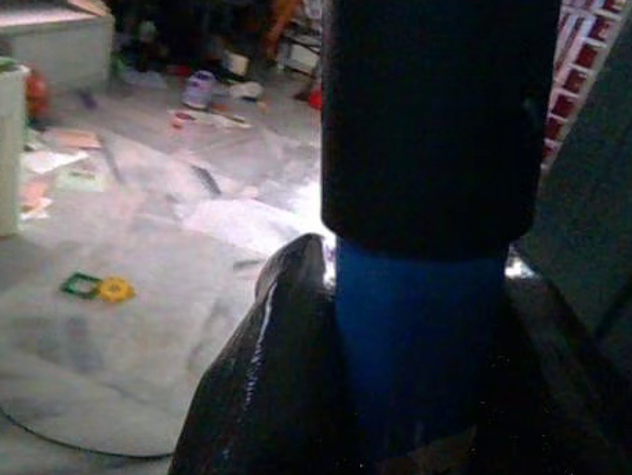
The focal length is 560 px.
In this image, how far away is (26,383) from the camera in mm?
966

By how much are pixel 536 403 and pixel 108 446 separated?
0.968 meters

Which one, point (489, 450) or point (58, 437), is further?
point (58, 437)

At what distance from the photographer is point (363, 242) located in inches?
2.33

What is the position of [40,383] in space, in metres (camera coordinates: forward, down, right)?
(0.972, 0.245, -0.462)

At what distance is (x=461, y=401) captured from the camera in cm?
6.6

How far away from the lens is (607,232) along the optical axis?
1.260 feet

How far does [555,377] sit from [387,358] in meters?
0.018

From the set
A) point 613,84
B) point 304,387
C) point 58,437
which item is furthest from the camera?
point 58,437

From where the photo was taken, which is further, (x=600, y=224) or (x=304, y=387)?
(x=600, y=224)

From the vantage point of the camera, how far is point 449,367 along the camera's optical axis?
0.210ft

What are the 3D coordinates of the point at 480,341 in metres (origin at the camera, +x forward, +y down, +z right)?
(0.064, 0.012, 0.019)

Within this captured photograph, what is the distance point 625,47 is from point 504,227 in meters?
0.344

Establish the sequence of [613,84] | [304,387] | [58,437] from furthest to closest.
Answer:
[58,437]
[613,84]
[304,387]

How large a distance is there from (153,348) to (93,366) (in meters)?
0.116

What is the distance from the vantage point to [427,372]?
0.064m

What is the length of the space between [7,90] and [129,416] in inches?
26.30

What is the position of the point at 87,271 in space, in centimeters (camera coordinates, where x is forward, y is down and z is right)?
(124.5, 7.3, -49.4)

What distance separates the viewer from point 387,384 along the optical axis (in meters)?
0.065

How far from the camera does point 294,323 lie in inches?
2.52

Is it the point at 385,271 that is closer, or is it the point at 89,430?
the point at 385,271

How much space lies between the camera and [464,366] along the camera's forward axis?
6.4cm
